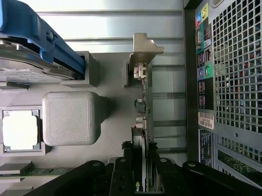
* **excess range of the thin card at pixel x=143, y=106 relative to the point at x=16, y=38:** 7.8 cm.
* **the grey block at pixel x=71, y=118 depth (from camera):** 8.2 cm.
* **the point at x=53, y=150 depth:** 22.2 cm.
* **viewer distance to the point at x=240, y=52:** 13.7 cm.
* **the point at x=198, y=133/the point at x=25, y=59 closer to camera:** The point at x=25, y=59.
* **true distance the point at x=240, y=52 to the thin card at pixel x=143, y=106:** 9.7 cm.
